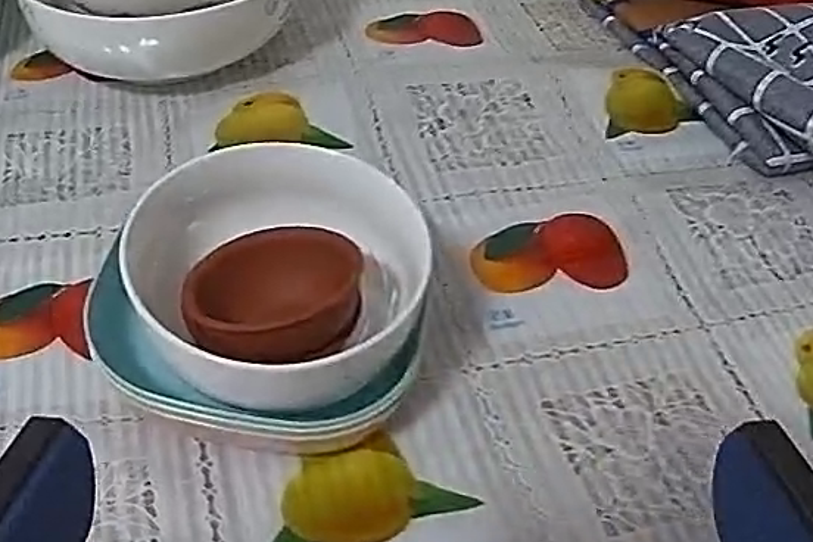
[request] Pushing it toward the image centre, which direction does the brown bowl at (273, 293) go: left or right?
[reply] right
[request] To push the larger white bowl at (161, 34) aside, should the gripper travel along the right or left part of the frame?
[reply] left
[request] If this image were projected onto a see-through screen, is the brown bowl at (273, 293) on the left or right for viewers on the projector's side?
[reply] left
